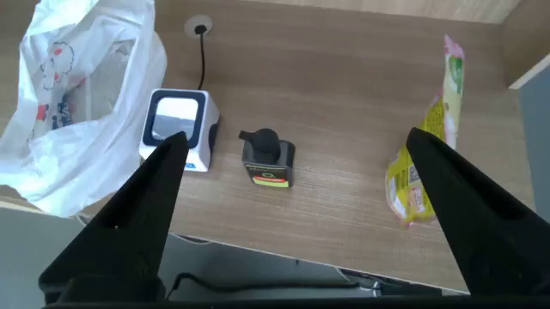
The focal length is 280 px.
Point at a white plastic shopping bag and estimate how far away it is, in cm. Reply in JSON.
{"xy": [73, 94], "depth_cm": 51.2}
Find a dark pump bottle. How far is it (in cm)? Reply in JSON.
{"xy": [268, 159], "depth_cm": 35.0}
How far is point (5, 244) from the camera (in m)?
1.111
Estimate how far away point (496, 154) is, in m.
0.454
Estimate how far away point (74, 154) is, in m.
0.357
